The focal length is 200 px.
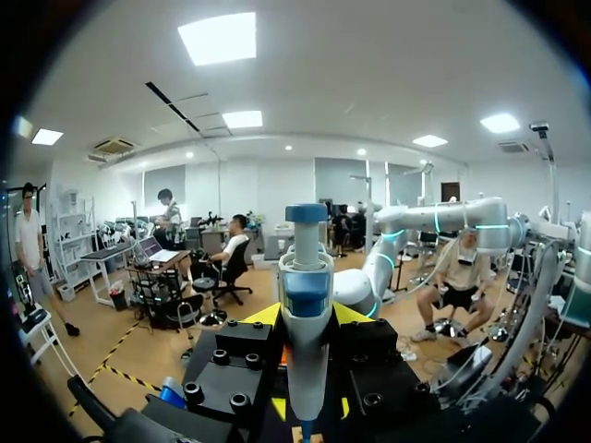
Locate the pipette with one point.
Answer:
(306, 341)

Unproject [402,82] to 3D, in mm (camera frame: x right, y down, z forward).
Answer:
(1076, -1631, 1494)

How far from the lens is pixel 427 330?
142.4 centimetres

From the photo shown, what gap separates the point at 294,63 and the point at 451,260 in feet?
7.57

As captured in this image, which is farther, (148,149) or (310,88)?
(148,149)

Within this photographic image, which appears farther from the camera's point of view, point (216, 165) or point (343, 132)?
point (216, 165)

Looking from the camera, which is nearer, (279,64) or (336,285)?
(336,285)

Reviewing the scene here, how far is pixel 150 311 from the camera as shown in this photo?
66.78 inches

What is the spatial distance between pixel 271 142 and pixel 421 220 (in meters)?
3.77

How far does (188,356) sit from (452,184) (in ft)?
25.86

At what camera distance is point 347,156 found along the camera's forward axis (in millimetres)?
5112

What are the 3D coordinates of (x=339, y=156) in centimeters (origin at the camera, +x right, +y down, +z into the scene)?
(98.4, -208.3, 517.8)

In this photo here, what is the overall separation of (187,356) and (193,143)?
140.89 inches

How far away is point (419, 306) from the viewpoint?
147.9 cm

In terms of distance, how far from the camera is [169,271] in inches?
92.14

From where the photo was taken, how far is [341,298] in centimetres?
40.8

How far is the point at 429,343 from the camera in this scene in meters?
1.35

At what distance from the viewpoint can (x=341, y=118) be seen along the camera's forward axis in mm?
2781
